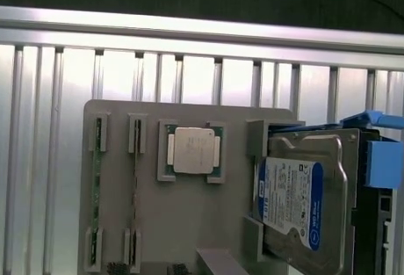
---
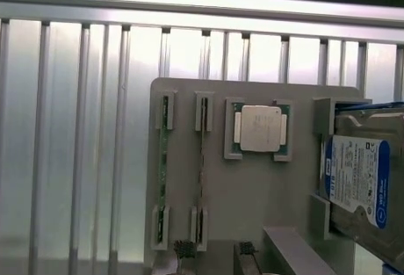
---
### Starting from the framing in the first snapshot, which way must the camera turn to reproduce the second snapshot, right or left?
left

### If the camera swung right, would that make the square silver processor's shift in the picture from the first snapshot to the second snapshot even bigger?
no

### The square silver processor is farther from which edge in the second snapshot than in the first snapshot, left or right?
left

